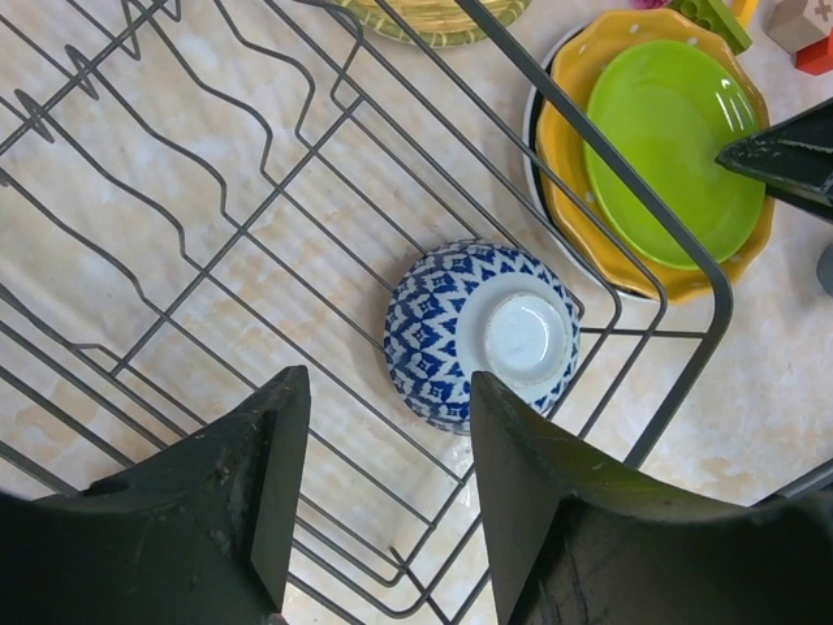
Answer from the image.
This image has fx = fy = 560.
Measure the sideways offset of the rack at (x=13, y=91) from the jaws. Left: 0.190 meters
What is the remaining forward travel for the fingers to reach the rack? About 0.187 meters
How far is the green plate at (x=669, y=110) from my fingertips? About 0.335 meters
